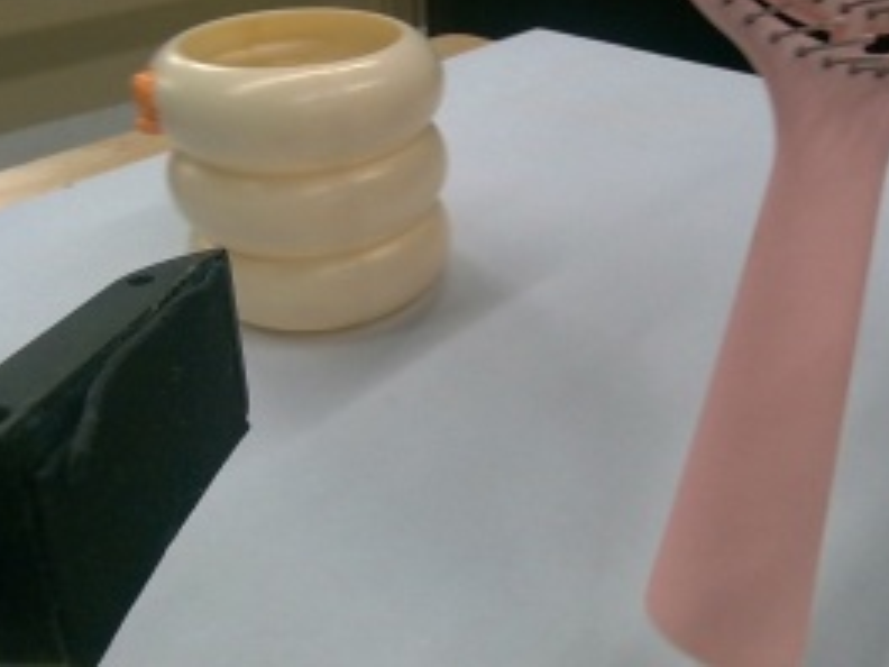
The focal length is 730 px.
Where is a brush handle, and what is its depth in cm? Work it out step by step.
Position in the image: (735, 570)
Edge pixels: (720, 351), (846, 378)
Span in the image = √((846 - 720)² + (378 - 351)²) = 129 px
Actual span ≈ 2.2 cm
Distance = focal length × actual span / span in the image = 730 × 2.2 / 129 = 12.4 cm
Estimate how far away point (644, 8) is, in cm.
99.7
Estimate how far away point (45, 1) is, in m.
1.31
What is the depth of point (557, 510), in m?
0.21
